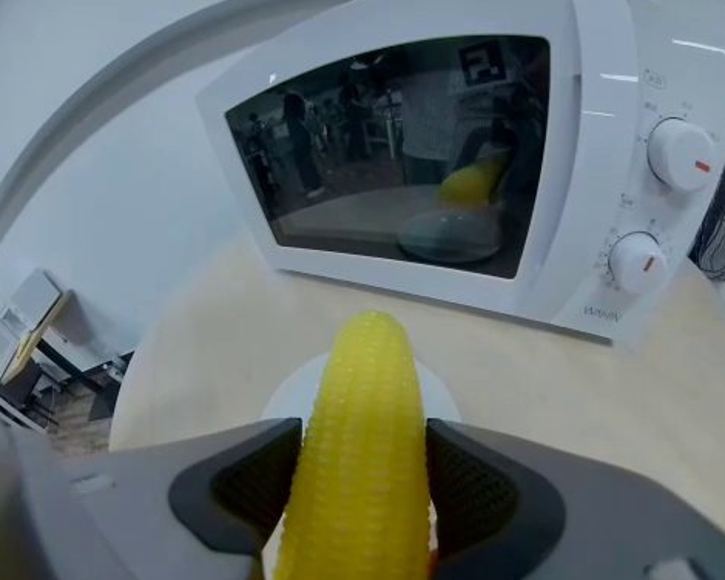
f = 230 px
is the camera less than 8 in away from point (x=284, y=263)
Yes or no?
no
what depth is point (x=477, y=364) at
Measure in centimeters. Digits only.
18.1
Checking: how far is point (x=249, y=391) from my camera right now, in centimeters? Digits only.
20.2
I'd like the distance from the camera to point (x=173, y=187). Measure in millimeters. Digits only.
578
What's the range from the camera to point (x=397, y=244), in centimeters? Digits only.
21.4
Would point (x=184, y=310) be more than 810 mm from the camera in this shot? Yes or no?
no
